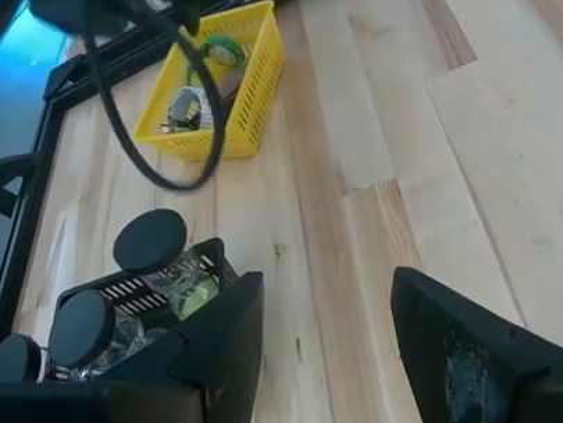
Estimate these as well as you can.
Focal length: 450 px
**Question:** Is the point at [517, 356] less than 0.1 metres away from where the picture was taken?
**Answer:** Yep.

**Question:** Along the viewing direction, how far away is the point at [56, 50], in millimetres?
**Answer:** Maybe 2949 millimetres.

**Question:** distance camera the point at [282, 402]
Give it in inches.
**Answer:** The depth is 11.5 inches.

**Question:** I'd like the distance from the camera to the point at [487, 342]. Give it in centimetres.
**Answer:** It's about 6.7 centimetres away.

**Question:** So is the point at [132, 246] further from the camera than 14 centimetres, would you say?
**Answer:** Yep.

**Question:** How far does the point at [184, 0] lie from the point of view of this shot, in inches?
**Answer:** About 12.2 inches.

